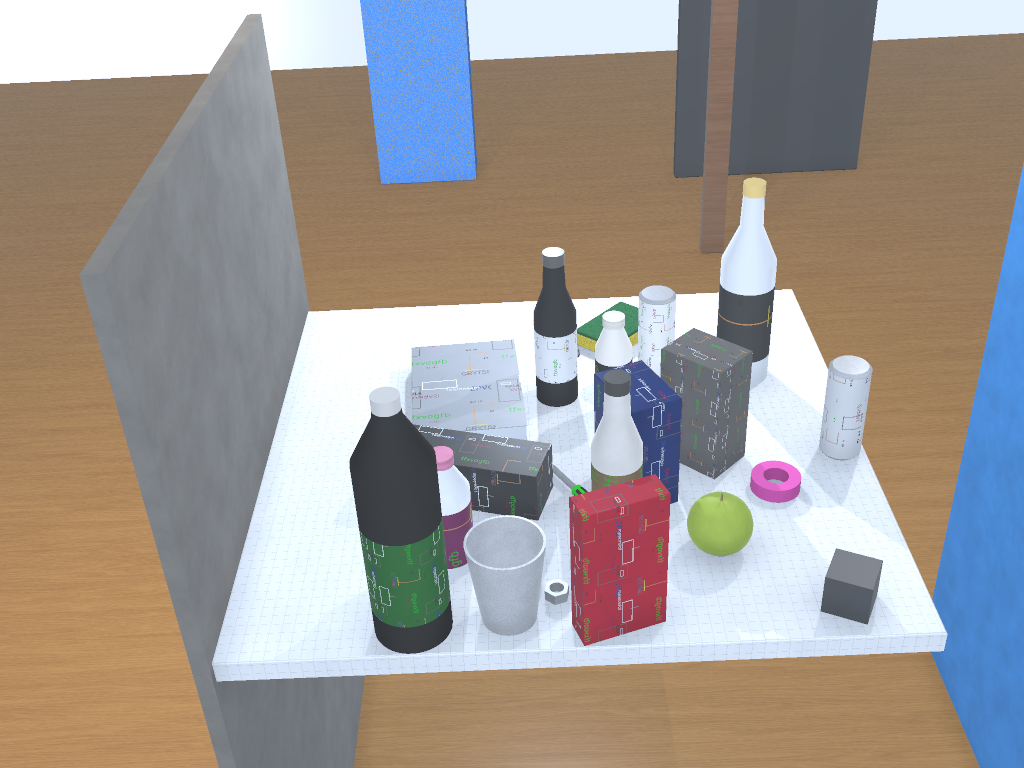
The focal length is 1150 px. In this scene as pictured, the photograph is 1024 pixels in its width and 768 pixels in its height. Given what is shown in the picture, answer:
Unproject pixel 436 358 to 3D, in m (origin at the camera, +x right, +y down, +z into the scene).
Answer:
(-0.112, -0.038, 1.702)

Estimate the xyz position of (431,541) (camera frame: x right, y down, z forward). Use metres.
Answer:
(-0.083, 0.163, 1.191)

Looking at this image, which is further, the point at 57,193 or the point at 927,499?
the point at 57,193

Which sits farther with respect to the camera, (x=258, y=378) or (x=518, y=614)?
(x=258, y=378)

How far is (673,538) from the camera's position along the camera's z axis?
1.397 meters

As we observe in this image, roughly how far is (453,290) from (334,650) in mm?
2502

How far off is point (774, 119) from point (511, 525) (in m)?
3.313

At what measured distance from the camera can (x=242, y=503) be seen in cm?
142.4

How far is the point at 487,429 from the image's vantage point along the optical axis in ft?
5.081

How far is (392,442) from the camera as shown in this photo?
3.701 feet

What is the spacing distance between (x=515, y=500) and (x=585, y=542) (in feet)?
0.864

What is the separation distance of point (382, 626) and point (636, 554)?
0.942 feet

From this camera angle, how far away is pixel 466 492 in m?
1.309

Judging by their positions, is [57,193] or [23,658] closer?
[23,658]

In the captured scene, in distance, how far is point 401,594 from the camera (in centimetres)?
121.1

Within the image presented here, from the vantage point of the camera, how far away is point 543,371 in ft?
5.313

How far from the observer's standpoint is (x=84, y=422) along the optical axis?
3161mm
